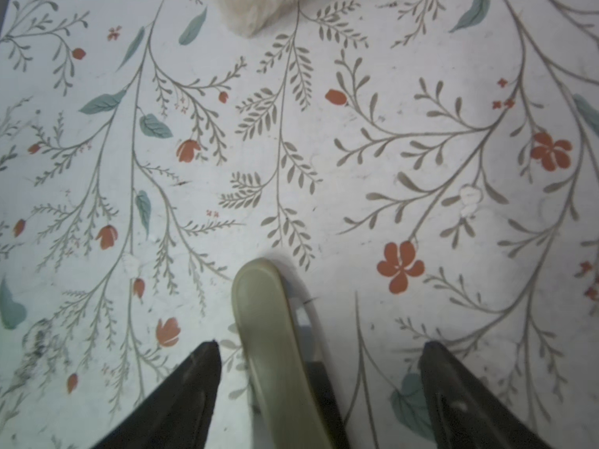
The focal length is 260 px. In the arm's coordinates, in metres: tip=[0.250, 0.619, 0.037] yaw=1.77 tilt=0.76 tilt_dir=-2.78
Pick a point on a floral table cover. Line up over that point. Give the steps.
Floral table cover: pixel (442, 142)
Where the gripper would land: (325, 352)
Offset right in the image ~ 0.052 m
Offset up in the image ~ 0.082 m
Image right, in the arm's axes = (cos(yaw), sin(yaw)) = (cos(1.77), sin(1.77)) = (-0.198, 0.980)
Image up, in the arm's axes = (-sin(yaw), cos(yaw)) = (-0.980, -0.198)
Move = offset right * image right + offset up * image up = 0.052 * (-0.198, 0.980) + 0.082 * (-0.980, -0.198) = (-0.091, 0.035) m
Goal = tip + move = (0.250, 0.619) + (-0.091, 0.035) = (0.159, 0.654) m
Length of the move = sqrt((-0.091)**2 + 0.035**2) = 0.097 m
Lined up to begin with (within 0.02 m)? 0.097 >= 0.02, so no
